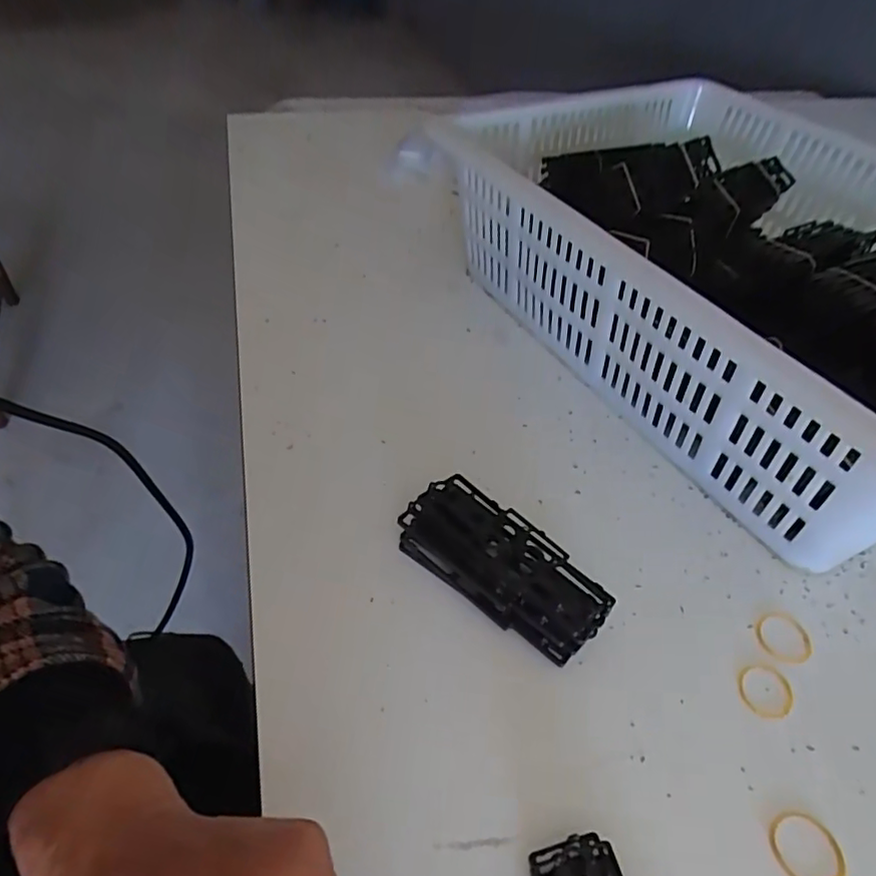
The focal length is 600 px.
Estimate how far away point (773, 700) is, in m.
0.328
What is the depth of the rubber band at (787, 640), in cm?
35.2
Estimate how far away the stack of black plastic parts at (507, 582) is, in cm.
35.7
